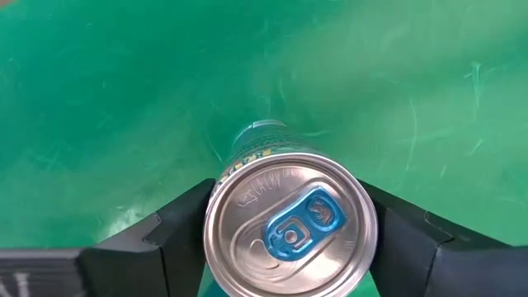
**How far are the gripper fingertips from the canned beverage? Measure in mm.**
29 mm

